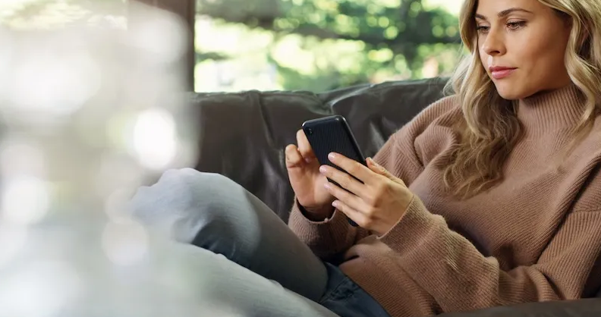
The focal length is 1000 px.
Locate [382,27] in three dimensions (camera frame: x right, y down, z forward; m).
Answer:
(0.23, -0.36, 2.76)

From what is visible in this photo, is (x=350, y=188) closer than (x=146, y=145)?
No

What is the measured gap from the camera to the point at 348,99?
2.17 metres

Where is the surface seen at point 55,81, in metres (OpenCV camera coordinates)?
(-0.07, -0.02, 0.30)

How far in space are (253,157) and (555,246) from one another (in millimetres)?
720

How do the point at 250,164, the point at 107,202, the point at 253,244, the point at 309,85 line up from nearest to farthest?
the point at 107,202 → the point at 253,244 → the point at 250,164 → the point at 309,85

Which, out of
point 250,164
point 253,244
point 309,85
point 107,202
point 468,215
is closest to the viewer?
point 107,202

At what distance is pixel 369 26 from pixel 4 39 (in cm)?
248

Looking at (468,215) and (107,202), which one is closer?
(107,202)

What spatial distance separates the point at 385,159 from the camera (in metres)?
2.00

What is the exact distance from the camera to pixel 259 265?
1481 millimetres

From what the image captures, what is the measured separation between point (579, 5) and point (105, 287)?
1.58 metres

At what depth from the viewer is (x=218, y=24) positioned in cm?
267

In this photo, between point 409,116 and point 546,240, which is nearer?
point 546,240

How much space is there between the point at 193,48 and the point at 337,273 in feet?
3.54

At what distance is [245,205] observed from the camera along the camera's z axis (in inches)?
59.0

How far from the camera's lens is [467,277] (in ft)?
4.97

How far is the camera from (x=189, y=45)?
2.56 m

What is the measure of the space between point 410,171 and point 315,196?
0.25 m

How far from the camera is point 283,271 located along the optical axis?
1.52 meters

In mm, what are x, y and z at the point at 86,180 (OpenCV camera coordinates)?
(-58, 6, 279)

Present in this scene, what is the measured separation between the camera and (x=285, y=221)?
2.01m

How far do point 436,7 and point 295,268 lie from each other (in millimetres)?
1405
